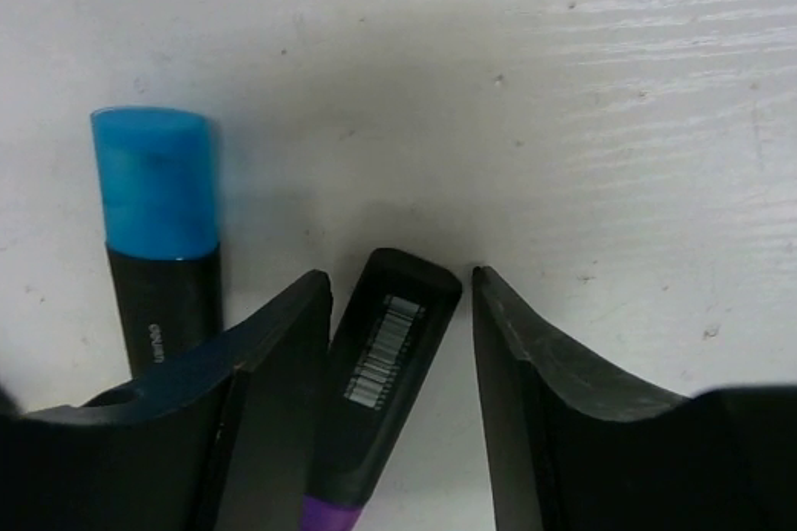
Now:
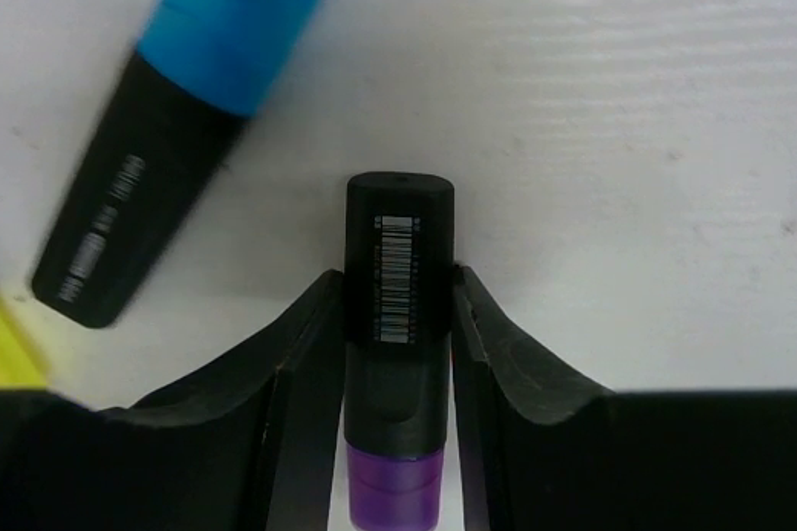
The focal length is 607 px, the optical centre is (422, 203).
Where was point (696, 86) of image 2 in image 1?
[598, 221]
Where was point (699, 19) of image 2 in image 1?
[590, 164]
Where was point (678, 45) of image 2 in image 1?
[574, 187]
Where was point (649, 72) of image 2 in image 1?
[552, 212]
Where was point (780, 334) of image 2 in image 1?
hidden
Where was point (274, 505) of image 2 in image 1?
on the gripper
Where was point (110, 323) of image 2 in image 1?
hidden
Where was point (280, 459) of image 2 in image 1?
on the gripper
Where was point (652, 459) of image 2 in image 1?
on the gripper
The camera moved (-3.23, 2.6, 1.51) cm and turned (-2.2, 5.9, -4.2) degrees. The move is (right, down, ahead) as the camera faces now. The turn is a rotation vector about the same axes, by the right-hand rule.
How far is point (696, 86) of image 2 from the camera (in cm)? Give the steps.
In image 1: (598, 221)
Lens distortion: small
Without the rotation = (598, 221) rotated by (2.2, -5.9, 4.2) degrees = (531, 208)
Shift in x = 531 - 696 = -165 px
Pixels from centre = 531 - 422 = 109 px
Depth = (focal length * move right - pixels from centre * move ahead) / shift = (607 * (-3.23) - 109 * 1.51) / (-165) = (-1960.61 - 164.59) / (-165) = -2125.2 / (-165) = 12.9 cm
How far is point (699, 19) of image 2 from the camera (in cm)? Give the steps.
In image 1: (590, 164)
Lens distortion: small
Without the rotation = (590, 164) rotated by (2.2, -5.9, 4.2) degrees = (528, 152)
Shift in x = 528 - 699 = -171 px
Pixels from centre = 528 - 422 = 106 px
Depth = (focal length * move right - pixels from centre * move ahead) / shift = (607 * (-3.23) - 106 * 1.51) / (-171) = (-1960.61 - 160.06) / (-171) = -2120.67 / (-171) = 12.4 cm
